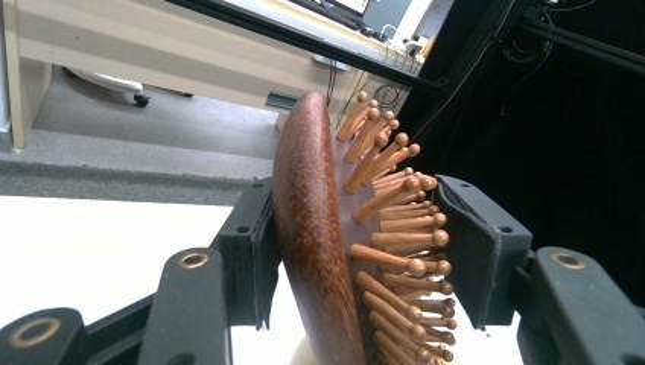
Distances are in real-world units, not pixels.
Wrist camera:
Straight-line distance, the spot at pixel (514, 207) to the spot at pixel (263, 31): 1.063 metres.
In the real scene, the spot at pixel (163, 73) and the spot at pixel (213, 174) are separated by 0.452 metres, point to point.
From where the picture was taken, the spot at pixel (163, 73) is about 1.166 metres away.
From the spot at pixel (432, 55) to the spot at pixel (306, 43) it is 0.520 metres.
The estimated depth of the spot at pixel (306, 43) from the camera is 0.951 metres.
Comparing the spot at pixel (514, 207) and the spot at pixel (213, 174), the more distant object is the spot at pixel (213, 174).
